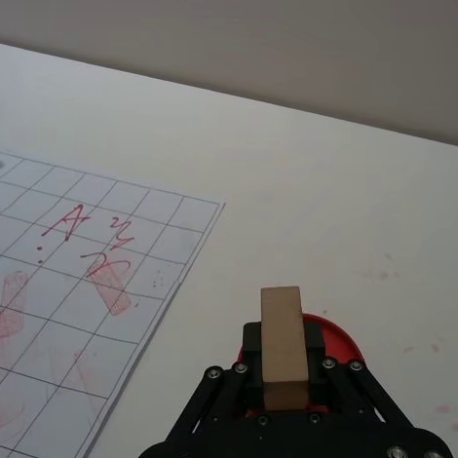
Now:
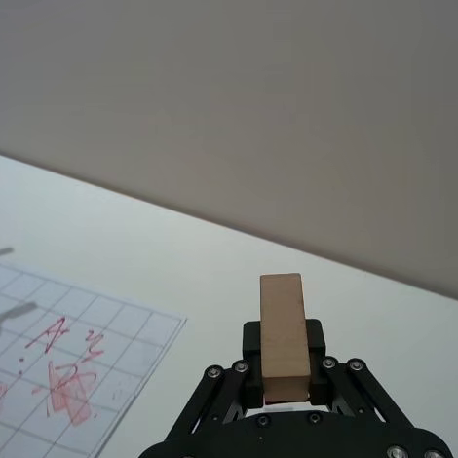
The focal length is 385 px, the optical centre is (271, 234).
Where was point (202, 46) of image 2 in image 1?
out of view
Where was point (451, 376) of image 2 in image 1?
[449, 205]
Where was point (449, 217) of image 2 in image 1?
[446, 44]
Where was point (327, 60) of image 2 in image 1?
out of view
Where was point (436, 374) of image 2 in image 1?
[434, 204]
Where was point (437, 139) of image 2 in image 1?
out of view
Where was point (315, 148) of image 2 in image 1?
out of view
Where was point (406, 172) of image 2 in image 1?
out of view
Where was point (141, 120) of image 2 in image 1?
out of view
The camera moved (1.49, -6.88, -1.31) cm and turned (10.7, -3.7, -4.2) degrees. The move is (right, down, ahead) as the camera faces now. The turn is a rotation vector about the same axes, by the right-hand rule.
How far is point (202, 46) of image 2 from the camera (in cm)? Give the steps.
Same point in image 1: out of view, so can't triangulate
Depth ≈ 32.7 cm
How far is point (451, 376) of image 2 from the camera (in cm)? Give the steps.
Same point in image 1: (449, 205)
Lens distortion: small
Without the rotation = (449, 205) rotated by (-10.7, 3.7, 4.2) degrees = (481, 292)
Shift in y = 292 − 376 = -84 px
Pixels from centre = 292 − 234 = 58 px
Depth = (focal length × move down − pixels from centre × move ahead) ÷ shift = (385 × (-6.88) − 58 × (-1.31)) ÷ (-84) = (-2648.8 − (-75.98)) ÷ (-84) = -2572.82 ÷ (-84) = 30.6 cm
